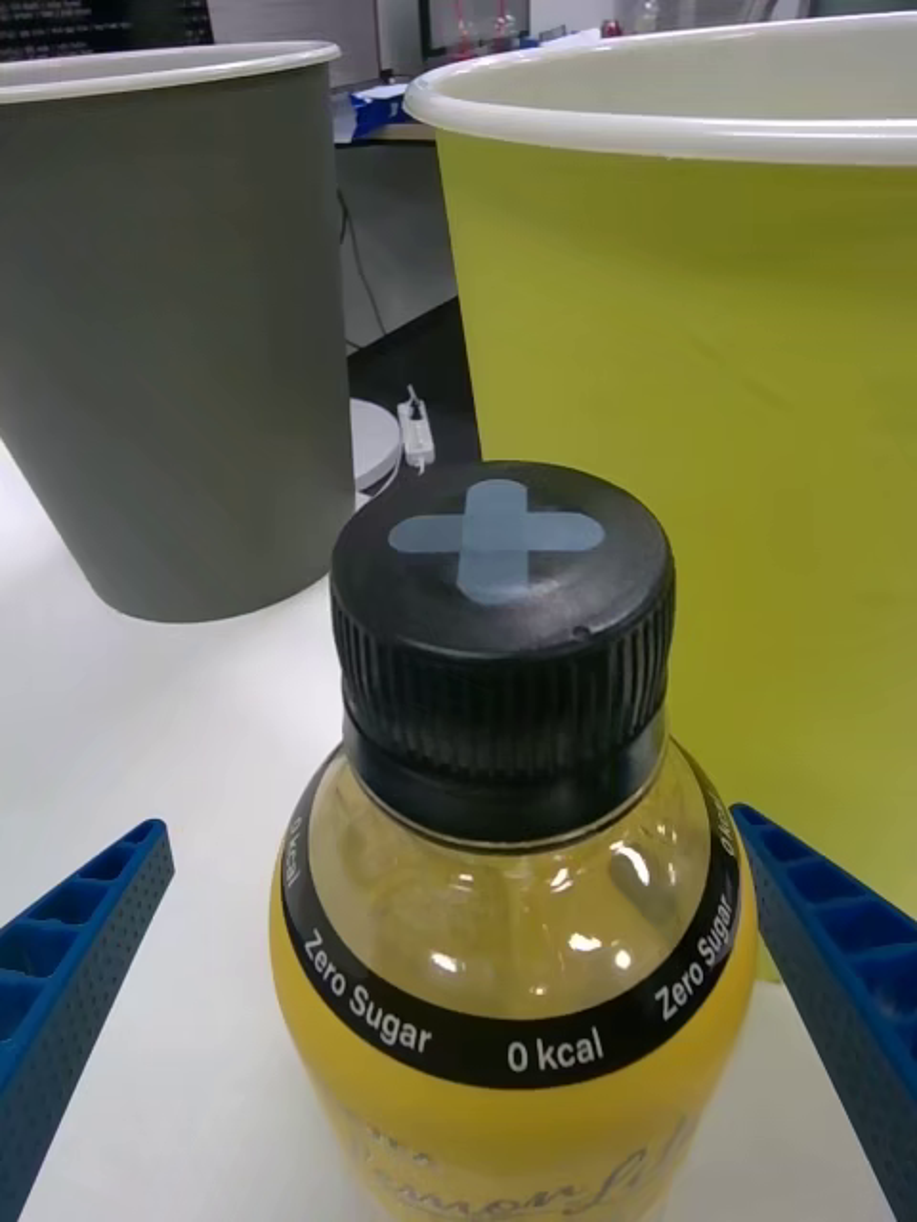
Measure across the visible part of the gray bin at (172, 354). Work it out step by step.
Physical size ~ 29.0 cm
Edge pixels: (162, 52), (182, 619)
Apparent size = sqrt((182 - 162)**2 + (619 - 52)**2) = 567 px
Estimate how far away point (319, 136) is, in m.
0.297
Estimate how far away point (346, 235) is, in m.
2.255
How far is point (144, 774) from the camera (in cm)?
31.7
